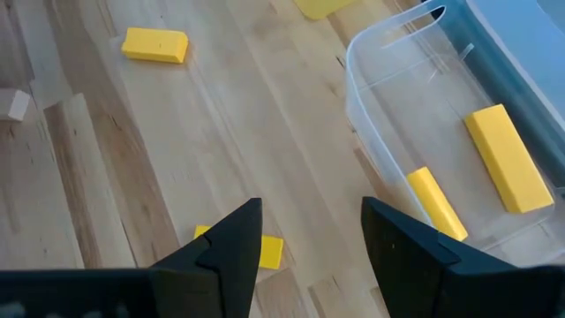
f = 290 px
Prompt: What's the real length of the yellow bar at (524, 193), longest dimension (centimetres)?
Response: 8.9cm

